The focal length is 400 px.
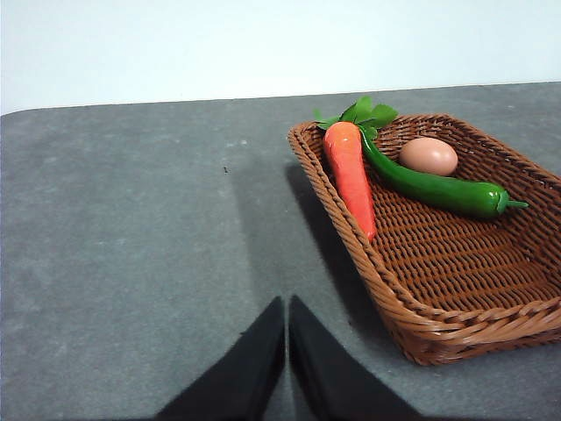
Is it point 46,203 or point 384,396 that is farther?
point 46,203

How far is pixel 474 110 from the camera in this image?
0.669 m

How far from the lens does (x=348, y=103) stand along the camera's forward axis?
2.303ft

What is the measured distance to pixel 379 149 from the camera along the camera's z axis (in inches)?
17.90

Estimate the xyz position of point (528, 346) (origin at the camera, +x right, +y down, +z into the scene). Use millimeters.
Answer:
(152, 86, 253)

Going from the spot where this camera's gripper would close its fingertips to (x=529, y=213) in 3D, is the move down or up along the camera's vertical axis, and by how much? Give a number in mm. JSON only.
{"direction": "up", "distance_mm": 27}

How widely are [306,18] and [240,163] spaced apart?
1.108 ft

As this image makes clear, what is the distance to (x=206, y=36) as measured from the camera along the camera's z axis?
0.661 meters

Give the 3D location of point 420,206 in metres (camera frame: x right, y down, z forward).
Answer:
(0.127, -0.004, 0.381)

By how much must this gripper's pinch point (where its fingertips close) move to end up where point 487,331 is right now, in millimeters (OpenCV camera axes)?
(95, 28, 69)

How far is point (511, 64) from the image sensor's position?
79.5 centimetres

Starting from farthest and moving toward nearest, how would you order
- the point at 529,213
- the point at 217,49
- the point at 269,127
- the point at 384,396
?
1. the point at 217,49
2. the point at 269,127
3. the point at 529,213
4. the point at 384,396

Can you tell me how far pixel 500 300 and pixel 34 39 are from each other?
71.2 centimetres

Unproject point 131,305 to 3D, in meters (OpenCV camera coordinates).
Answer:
(-0.112, 0.069, 0.289)

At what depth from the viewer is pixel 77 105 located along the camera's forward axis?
0.681m

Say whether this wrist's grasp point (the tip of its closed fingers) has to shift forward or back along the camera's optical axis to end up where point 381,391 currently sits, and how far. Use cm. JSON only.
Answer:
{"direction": "back", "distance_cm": 5.1}

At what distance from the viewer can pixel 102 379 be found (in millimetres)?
238

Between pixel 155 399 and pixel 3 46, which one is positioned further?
pixel 3 46

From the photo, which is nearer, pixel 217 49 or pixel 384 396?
pixel 384 396

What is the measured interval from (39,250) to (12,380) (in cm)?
13.5

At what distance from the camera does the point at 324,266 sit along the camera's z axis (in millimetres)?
326

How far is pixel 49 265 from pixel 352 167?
27.1 centimetres

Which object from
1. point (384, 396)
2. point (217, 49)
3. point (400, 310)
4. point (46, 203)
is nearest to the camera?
point (384, 396)

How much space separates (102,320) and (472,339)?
23.4 centimetres

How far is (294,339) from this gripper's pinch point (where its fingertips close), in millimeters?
17

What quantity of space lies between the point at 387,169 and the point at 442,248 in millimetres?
105

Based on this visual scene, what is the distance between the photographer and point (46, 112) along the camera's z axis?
2.144ft
